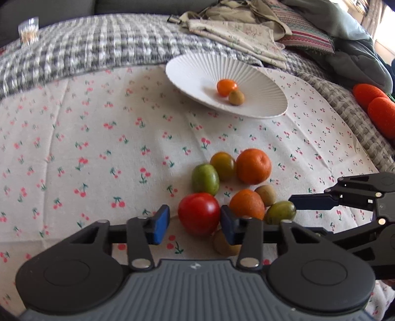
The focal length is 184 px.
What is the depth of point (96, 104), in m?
0.239
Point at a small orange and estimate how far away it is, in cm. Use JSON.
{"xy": [247, 204], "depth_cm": 15.6}
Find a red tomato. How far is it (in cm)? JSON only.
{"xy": [199, 214], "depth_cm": 14.3}
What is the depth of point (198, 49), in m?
0.358
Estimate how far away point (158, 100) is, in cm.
26.4
